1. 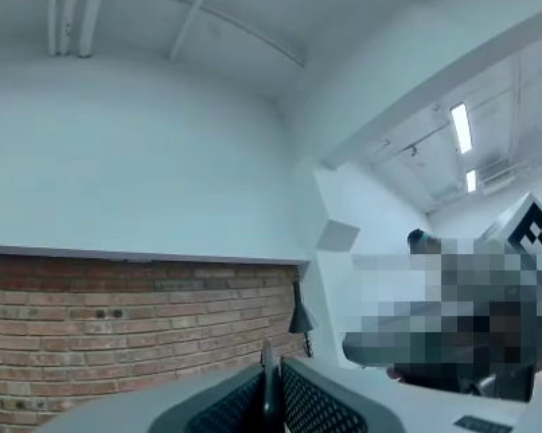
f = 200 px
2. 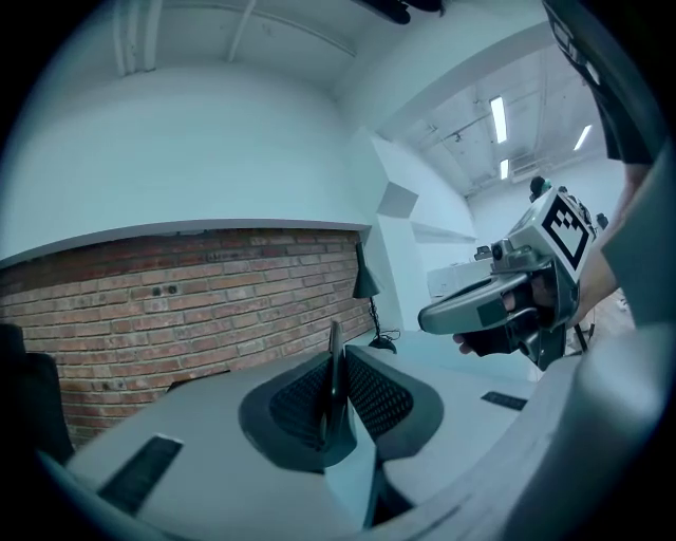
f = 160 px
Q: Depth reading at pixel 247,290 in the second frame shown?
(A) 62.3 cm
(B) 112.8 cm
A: (A) 62.3 cm
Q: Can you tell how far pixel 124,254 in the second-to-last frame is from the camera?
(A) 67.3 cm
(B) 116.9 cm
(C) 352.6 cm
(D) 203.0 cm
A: (A) 67.3 cm
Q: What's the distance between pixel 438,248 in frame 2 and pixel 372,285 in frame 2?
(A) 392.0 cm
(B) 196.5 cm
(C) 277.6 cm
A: (B) 196.5 cm
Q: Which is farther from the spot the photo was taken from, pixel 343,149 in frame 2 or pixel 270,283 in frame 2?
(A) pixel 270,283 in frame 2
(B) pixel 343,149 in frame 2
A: (B) pixel 343,149 in frame 2
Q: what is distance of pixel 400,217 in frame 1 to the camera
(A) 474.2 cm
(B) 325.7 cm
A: (B) 325.7 cm
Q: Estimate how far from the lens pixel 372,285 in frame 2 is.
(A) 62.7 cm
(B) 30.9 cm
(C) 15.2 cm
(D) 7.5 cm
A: (A) 62.7 cm
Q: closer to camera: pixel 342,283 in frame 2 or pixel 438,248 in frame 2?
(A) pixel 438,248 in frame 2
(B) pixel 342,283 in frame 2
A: (B) pixel 342,283 in frame 2
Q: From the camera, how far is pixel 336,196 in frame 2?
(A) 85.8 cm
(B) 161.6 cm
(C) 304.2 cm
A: (A) 85.8 cm
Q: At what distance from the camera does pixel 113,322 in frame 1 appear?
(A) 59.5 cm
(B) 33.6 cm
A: (A) 59.5 cm
